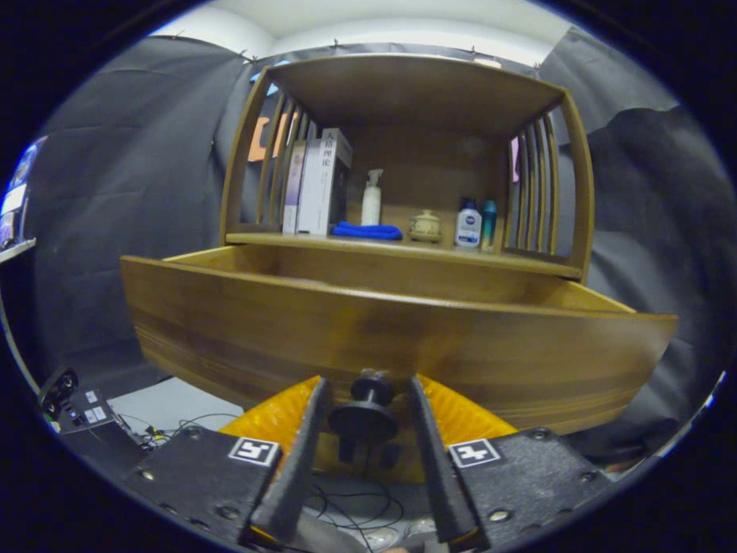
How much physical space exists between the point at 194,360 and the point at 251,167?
42.38 inches

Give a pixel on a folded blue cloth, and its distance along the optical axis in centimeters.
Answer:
(367, 230), 51.8 centimeters

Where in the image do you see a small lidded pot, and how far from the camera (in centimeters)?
(425,225), 56.1 centimeters

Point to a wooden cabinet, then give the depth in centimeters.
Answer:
[414,94], 39.9 centimeters

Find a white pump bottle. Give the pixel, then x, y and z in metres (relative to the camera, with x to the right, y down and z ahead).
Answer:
(372,198), at (0.008, -0.220, 0.598)

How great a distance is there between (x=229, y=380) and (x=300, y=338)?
0.093m

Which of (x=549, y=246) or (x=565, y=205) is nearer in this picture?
(x=549, y=246)

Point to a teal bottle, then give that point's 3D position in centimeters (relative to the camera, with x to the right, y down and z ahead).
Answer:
(488,222), at (30.8, -16.0, 59.4)

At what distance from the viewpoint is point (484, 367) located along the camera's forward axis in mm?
132

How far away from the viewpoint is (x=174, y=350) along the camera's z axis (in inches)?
6.86

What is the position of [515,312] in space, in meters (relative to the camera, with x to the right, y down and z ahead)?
(0.081, 0.022, 0.122)

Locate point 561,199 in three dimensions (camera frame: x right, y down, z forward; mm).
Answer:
(770, -357, 750)

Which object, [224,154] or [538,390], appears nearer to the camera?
[538,390]

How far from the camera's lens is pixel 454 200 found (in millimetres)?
612

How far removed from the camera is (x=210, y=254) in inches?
10.89

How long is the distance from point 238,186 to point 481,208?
568 millimetres

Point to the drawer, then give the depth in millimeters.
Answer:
[399,338], 136 millimeters

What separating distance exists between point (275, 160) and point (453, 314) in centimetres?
50.9

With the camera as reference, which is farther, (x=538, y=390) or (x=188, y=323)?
(x=188, y=323)

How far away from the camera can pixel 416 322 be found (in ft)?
0.432

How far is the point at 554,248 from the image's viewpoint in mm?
358

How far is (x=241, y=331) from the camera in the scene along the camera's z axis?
15.3 centimetres

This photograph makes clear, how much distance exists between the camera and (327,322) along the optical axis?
140mm
